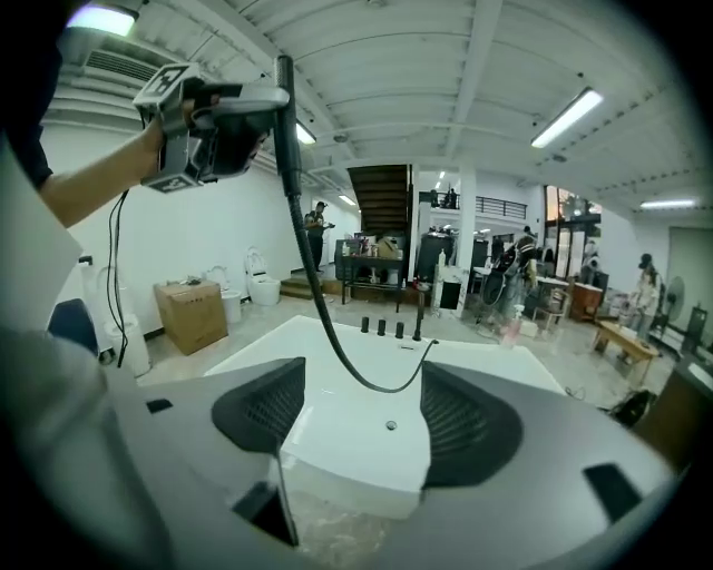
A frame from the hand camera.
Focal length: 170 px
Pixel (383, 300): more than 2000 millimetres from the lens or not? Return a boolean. true
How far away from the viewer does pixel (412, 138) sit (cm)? 215.5 centimetres
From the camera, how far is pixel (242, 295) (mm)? 2584 millimetres
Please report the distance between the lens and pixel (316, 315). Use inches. 94.9 inches
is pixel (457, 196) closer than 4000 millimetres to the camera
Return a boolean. false
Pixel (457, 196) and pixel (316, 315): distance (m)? 8.578 metres
